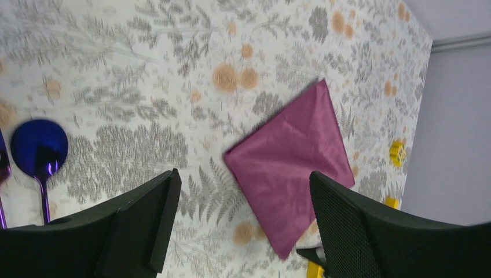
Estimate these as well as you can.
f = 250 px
how far from the dark purple utensil near <40, 140> are the gripper tips right now
Round it. Tell me briefly.
=> My estimate: 20 centimeters.
